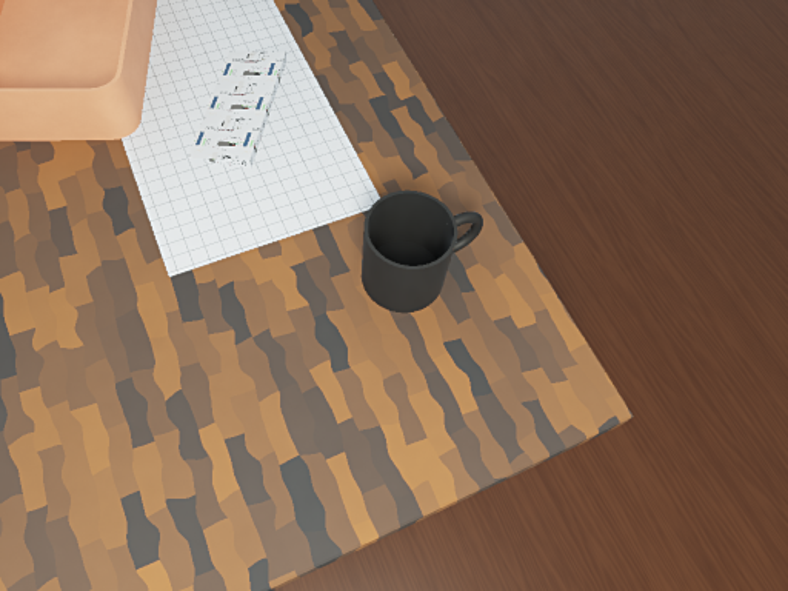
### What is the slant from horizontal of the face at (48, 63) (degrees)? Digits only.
0

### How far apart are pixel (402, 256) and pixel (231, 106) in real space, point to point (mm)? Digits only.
250

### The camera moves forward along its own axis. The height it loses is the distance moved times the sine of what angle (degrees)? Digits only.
62

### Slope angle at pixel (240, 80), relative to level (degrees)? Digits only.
11

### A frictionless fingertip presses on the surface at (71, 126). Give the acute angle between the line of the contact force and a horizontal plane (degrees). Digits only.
0

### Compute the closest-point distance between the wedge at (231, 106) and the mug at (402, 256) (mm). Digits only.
153

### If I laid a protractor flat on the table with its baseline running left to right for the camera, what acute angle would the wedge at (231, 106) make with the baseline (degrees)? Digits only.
81

